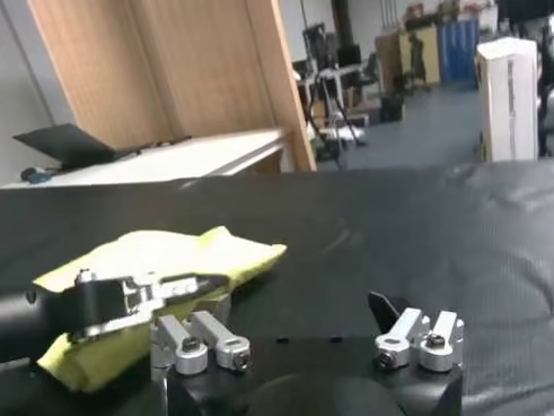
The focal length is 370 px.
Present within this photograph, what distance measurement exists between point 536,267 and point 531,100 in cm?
89.8

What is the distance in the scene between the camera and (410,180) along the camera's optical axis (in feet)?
1.739

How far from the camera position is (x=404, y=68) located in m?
6.047

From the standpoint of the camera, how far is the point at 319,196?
1.834 feet

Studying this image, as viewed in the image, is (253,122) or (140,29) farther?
(140,29)

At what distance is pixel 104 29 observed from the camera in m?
2.059

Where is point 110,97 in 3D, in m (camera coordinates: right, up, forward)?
(-0.949, 0.625, 2.124)

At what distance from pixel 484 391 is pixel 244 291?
218mm

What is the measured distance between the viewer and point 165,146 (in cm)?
163.5

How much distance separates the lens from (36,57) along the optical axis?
117.01 inches

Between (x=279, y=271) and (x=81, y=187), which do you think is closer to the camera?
(x=279, y=271)

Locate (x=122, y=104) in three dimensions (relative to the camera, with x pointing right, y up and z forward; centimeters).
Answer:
(-89.8, 59.9, 217.0)

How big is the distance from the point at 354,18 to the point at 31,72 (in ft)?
15.831

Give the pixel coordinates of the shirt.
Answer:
(168, 254)

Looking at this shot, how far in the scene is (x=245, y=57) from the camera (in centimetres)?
159.8

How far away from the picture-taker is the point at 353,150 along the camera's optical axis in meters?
4.005

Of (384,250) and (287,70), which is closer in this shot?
(384,250)

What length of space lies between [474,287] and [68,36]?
2.291 metres
